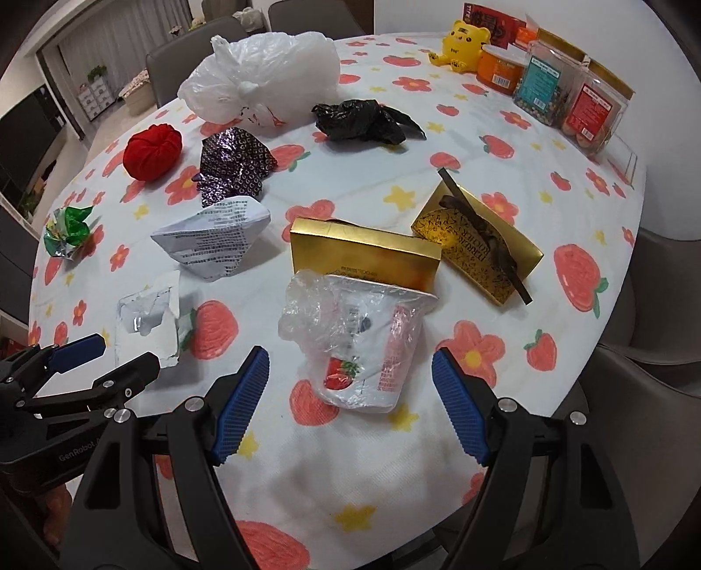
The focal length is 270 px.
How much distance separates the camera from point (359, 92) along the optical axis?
0.337 meters

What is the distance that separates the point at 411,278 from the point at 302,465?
14.5cm

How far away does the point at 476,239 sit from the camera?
0.182 m

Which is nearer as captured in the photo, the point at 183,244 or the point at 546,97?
the point at 183,244

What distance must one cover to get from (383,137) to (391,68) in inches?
11.16

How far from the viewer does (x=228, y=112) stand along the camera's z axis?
0.861 ft

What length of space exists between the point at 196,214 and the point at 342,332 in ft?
0.511

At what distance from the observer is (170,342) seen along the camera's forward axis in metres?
0.155

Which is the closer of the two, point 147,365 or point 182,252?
point 147,365

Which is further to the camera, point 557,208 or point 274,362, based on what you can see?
point 557,208

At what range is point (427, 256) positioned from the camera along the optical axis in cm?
15.7

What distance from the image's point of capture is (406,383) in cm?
17.1

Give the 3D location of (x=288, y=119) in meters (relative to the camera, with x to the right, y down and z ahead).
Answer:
(-0.077, -0.204, 0.288)

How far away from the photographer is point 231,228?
18.1 cm

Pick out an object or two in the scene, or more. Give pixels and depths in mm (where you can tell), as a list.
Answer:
- flat gold lid (477, 250): 183 mm
- orange tub (500, 70)
- tipped yoghurt cup (373, 346): 134 mm
- gold box (363, 254): 167 mm

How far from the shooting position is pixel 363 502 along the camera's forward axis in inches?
5.34

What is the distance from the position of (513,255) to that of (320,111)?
0.226 metres

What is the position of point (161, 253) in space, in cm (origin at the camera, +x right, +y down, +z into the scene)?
(-19.1, -2.9, 22.4)
